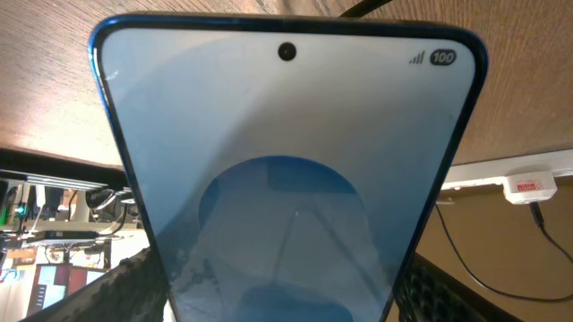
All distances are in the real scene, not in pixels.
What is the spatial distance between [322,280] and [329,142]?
0.046 meters

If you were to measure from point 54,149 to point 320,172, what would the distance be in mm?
331

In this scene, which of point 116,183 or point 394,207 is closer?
point 394,207

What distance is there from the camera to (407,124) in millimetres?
61

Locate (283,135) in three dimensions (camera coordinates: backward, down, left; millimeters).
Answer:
(-64, -6, 1)

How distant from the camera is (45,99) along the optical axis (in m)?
0.197

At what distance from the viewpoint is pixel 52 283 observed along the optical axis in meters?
1.477

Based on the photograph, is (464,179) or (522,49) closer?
(522,49)

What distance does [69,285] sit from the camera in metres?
1.445

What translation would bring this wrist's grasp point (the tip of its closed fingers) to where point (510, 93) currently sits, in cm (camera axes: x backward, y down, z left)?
(-11.8, -8.4, -16.7)

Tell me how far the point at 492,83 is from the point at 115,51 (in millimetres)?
227

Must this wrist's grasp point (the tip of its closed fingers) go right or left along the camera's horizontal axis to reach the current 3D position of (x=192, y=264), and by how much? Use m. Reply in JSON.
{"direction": "left", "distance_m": 0.027}

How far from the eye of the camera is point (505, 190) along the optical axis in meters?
0.394

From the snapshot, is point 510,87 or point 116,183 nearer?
point 510,87

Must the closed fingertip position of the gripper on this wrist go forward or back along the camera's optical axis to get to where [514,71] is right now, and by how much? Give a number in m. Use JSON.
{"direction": "forward", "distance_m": 0.089}

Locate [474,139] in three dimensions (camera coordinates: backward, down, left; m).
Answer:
(-0.311, -0.023, -0.201)

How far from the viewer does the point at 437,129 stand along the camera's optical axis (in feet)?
0.202

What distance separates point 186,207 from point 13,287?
220.2 centimetres

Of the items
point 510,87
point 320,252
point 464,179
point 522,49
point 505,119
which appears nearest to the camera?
point 320,252

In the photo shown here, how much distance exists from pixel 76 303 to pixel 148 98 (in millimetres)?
46

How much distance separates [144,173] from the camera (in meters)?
0.069

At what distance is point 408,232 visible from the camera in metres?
0.077

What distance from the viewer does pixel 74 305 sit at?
61 mm

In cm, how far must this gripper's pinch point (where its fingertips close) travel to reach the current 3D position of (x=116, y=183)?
37.3

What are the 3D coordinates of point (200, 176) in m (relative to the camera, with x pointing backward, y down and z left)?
(-0.069, 0.004, 0.020)

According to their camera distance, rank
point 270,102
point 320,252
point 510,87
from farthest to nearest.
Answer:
1. point 510,87
2. point 320,252
3. point 270,102

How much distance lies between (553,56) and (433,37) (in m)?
0.181
